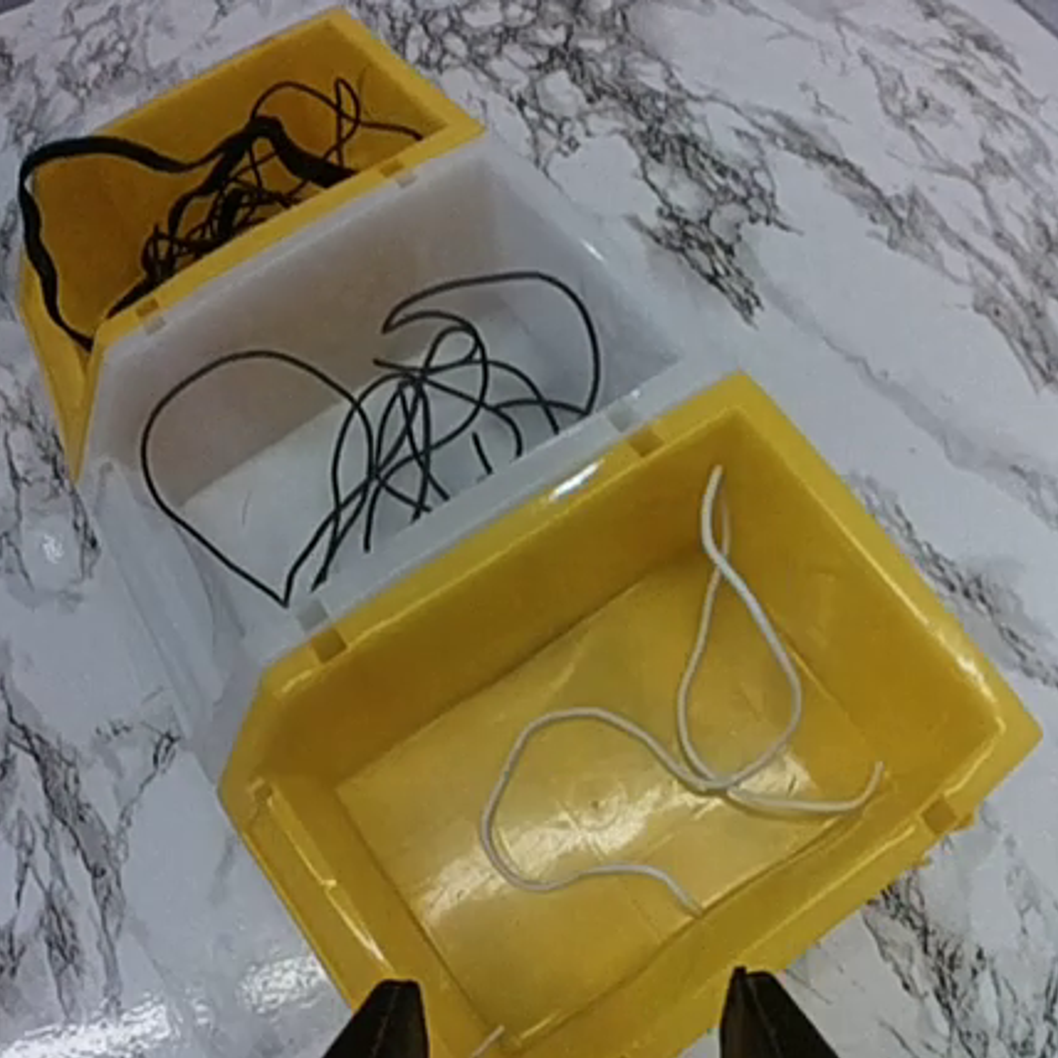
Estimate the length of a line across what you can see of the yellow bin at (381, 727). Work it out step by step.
Real size ≈ 11.6 cm
Opposite edges: (446, 557), (779, 965)
Size in the image = √((779 − 446)² + (965 − 557)²) = 527 px
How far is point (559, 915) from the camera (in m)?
0.24
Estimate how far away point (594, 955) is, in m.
0.23
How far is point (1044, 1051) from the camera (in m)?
0.22
